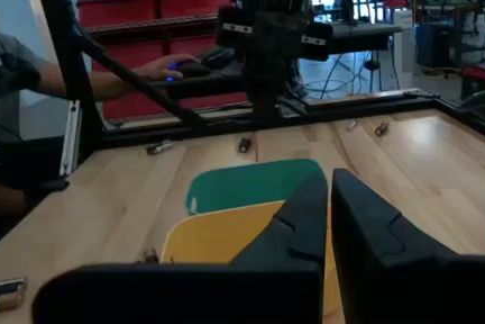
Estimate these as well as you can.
How much does the wrist need to advance for the fingertips to be even with the Duracell battery seen at (6, 302)? Use cm.
16.7 cm

Does the yellow tray seen at (210, 235) lie closer than 66 cm to the tips of the claw? Reply YES or NO.
YES

From the wrist cam's point of view, where is the Duracell battery seen at (6, 302) relative to the gripper's aim, horizontally and vertically? Use cm.
Left by 27.7 cm and down by 22.5 cm

